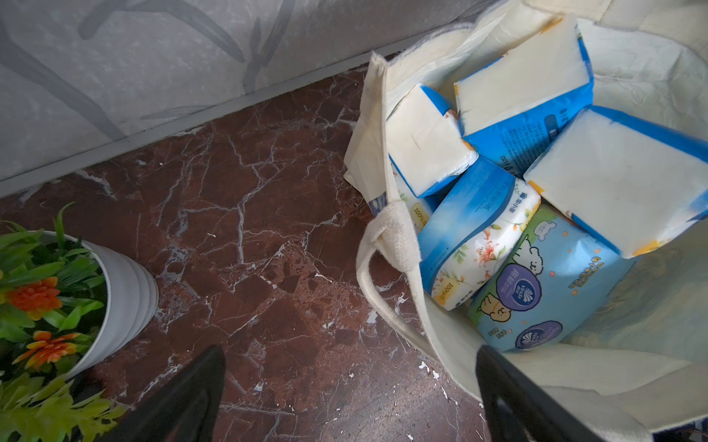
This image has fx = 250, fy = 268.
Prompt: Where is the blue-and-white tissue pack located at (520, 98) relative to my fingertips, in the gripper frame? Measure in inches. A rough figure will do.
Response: right 5 inches; up 3 inches; forward 6 inches

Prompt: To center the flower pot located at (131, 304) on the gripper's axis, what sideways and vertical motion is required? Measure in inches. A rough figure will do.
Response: left 9 inches; down 4 inches

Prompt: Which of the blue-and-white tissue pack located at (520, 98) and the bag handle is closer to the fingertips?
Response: the bag handle

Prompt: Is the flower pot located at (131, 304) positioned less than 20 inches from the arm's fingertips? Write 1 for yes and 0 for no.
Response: 1

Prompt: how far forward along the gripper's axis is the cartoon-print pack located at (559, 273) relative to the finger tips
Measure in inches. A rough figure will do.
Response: 4 inches

